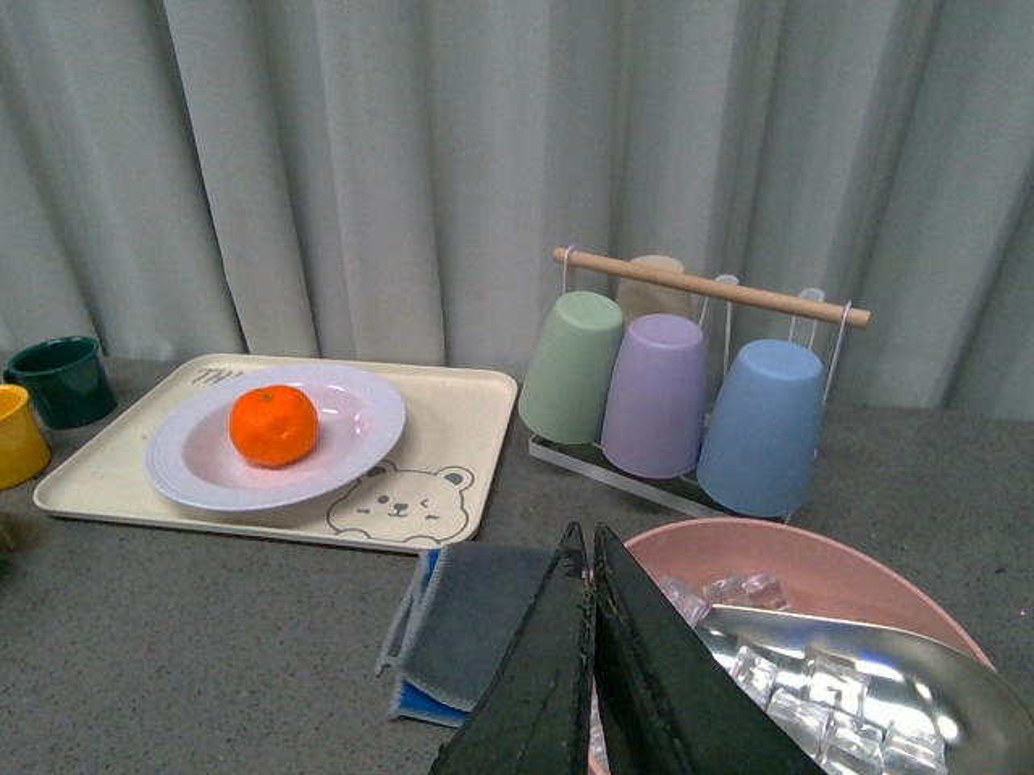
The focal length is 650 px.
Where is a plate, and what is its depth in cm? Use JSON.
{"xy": [196, 467], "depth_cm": 54.7}
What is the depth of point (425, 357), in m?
0.72
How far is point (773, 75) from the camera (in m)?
0.56
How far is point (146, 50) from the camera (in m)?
0.57
